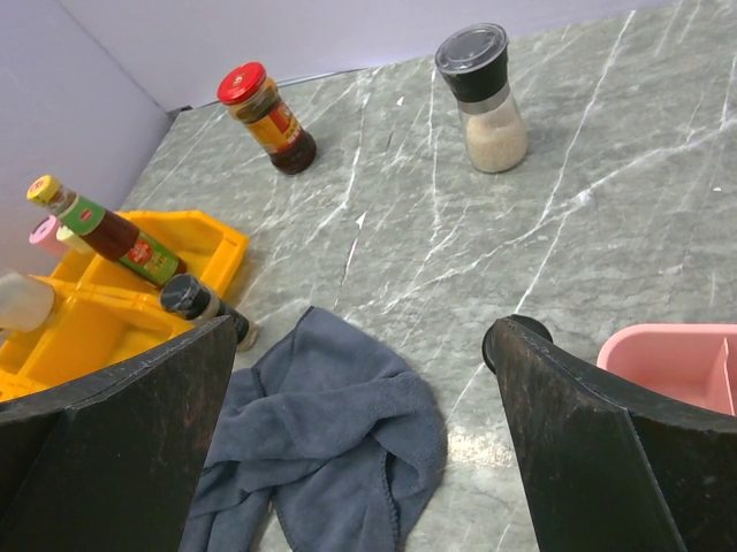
Point (537, 469) vs point (624, 235), which is nearer the lens?

The nearer one is point (537, 469).

Range to point (684, 334) in cm?

25cm, roughly.

Depth to point (351, 230), please. Answer in cm.

Maybe 52cm.

